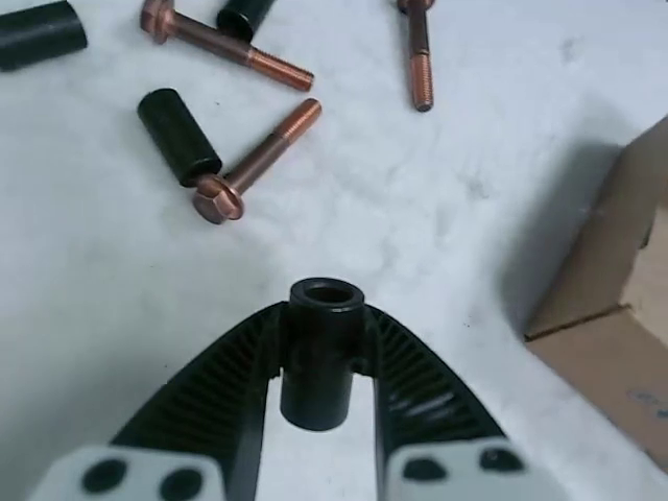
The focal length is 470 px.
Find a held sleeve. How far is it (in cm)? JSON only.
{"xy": [325, 360], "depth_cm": 12.0}
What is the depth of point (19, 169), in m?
0.166
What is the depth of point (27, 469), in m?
0.132
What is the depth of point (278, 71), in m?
0.206
